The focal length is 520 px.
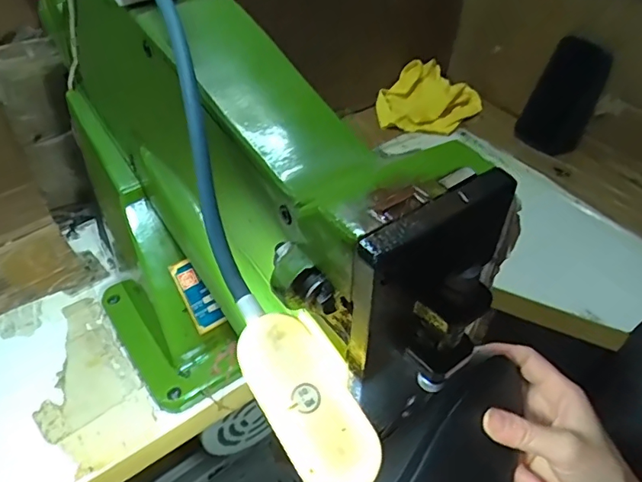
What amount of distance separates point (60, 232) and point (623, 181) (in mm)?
790

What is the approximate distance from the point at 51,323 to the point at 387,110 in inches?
23.09

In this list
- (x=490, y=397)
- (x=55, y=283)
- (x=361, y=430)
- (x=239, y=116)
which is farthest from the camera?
(x=55, y=283)

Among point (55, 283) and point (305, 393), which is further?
point (55, 283)

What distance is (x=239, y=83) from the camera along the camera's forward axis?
0.275 metres

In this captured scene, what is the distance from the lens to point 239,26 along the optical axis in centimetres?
30.4

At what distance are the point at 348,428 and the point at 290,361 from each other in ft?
0.118

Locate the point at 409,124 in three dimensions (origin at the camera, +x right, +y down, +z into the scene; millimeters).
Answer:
(145, -190, 847)

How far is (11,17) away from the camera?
55.1cm

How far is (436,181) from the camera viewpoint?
0.200 metres

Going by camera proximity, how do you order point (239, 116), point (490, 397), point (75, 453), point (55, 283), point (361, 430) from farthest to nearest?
point (55, 283) > point (75, 453) > point (490, 397) > point (239, 116) > point (361, 430)

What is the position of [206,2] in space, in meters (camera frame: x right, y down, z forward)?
(-0.069, -0.144, 0.313)

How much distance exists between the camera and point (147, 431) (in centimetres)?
49.4

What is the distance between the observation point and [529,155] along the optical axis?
2.674 ft

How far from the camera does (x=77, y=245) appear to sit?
0.654 metres

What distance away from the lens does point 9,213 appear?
25.18 inches

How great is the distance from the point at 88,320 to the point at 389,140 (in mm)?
522

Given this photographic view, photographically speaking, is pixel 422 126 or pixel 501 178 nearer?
pixel 501 178

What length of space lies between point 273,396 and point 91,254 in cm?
51.0

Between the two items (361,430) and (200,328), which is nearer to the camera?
(361,430)

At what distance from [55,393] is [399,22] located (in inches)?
25.96

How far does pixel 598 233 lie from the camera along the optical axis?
0.780 m

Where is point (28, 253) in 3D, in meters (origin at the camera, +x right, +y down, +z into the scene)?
(-0.359, 0.015, 0.637)
